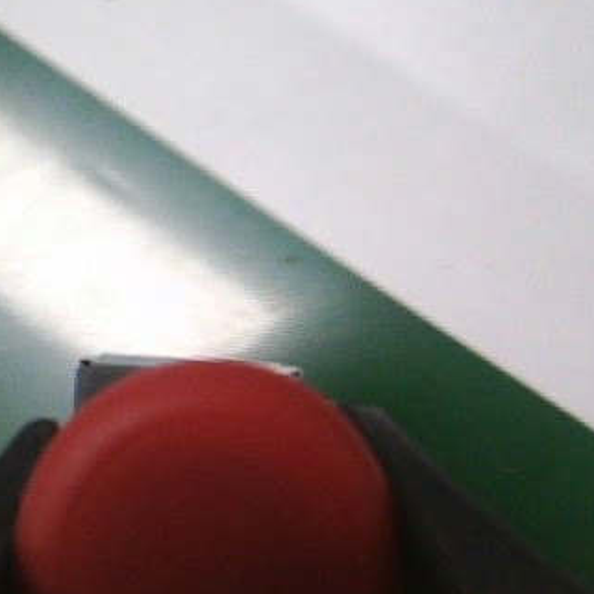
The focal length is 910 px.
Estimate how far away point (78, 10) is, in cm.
31.0
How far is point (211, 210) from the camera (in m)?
0.219
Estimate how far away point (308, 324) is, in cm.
21.3
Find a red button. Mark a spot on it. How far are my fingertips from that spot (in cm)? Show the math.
Where the fingertips would meet: pixel (217, 488), depth ≈ 11.7 cm
Red button: pixel (206, 544), depth ≈ 8.4 cm
Ahead = object depth − fingertip depth = 8.4 − 11.7 = -3.3 cm
Right of the fingertips ≈ -0.2 cm
Down from the fingertips ≈ -0.4 cm
Total distance = √(ahead² + right² + down²) = √((-3.3)² + (-0.2)² + (-0.4)²) = 3.3 cm
